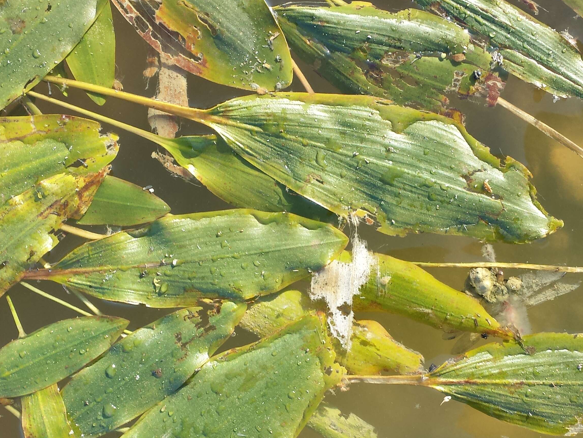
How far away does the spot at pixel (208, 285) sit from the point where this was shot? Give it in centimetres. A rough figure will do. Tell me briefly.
Maybe 19 centimeters.
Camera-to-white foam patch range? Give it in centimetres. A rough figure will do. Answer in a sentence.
Its depth is about 20 centimeters.
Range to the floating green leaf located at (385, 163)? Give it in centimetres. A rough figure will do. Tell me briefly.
Estimated at 19 centimeters.
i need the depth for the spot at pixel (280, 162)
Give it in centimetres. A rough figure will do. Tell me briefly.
19 centimeters from the camera.
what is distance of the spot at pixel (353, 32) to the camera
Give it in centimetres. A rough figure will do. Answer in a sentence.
The spot at pixel (353, 32) sits about 20 centimeters away.
